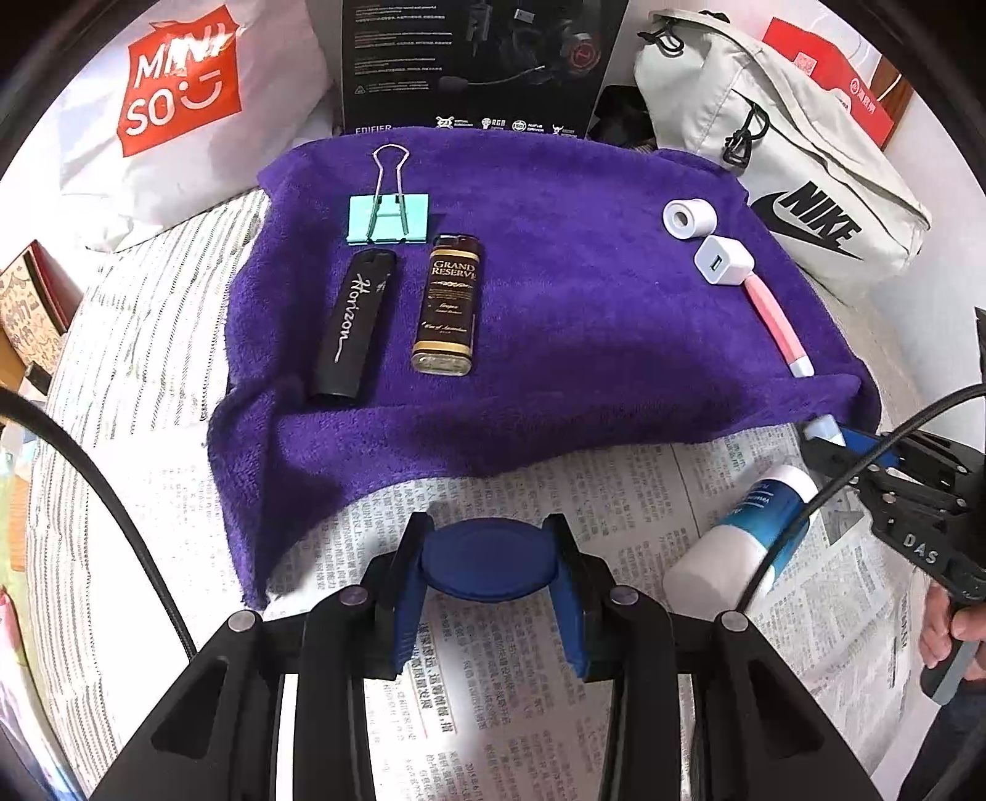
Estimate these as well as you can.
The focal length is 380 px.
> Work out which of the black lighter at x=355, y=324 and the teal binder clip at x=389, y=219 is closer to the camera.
The black lighter
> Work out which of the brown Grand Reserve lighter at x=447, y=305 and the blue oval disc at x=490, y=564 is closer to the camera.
The blue oval disc
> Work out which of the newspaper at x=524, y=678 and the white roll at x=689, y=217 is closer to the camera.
The newspaper
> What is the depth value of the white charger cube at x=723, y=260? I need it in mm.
About 184 mm
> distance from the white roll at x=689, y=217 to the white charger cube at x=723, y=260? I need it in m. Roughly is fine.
About 0.04 m
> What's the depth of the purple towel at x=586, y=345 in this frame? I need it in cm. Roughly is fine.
About 16 cm
